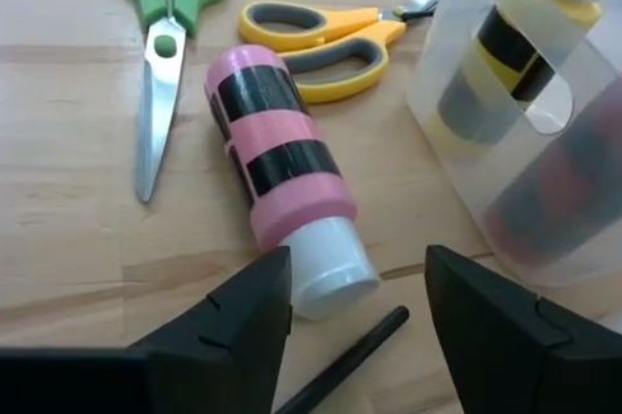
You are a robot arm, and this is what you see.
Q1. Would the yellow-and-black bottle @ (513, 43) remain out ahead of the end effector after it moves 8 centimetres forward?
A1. no

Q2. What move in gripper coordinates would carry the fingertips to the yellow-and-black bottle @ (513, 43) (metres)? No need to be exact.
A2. right by 0.06 metres, up by 0.05 metres, forward by 0.06 metres

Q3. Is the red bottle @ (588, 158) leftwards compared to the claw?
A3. no

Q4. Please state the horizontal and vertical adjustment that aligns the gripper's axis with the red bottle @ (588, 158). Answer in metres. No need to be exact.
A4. right by 0.07 metres, up by 0.02 metres

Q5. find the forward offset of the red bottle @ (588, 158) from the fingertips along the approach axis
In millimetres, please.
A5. 25 millimetres

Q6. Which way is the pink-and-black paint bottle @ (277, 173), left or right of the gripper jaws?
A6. left

